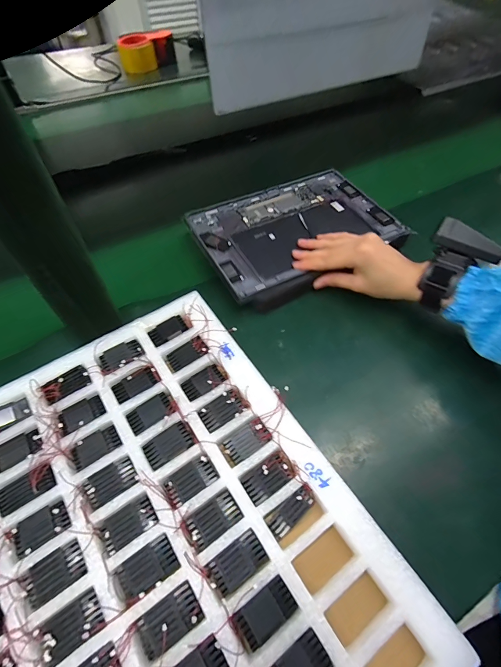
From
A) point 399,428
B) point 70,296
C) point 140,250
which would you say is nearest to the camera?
point 70,296

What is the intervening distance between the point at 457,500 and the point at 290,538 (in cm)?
15.4

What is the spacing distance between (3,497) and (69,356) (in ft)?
0.412

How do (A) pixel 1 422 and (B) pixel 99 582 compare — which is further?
(A) pixel 1 422

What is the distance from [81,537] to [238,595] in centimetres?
12.2

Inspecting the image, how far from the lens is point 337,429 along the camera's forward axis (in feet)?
1.046

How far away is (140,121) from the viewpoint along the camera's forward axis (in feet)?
2.792

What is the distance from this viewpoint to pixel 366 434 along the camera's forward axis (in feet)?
1.042

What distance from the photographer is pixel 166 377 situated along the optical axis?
12.54 inches

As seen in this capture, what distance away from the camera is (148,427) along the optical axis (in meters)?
0.297

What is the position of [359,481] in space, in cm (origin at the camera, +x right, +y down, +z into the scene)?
(9.6, 13.1, 29.6)

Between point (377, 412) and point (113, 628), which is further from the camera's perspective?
point (377, 412)

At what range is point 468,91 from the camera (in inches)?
29.22

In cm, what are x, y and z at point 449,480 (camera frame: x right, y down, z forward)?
(18.1, 13.3, 30.2)

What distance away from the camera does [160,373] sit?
1.051 feet

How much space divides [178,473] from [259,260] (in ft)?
0.833

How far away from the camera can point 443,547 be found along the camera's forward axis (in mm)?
271

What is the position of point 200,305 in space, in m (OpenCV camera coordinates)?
(-0.053, -0.030, 0.355)

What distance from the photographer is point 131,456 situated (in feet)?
0.922

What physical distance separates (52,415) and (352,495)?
266mm

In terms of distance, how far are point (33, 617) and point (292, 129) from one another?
0.954 meters

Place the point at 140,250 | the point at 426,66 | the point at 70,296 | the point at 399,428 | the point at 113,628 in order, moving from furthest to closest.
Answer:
the point at 426,66
the point at 140,250
the point at 399,428
the point at 70,296
the point at 113,628

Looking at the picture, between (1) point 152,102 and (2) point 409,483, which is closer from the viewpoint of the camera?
(2) point 409,483
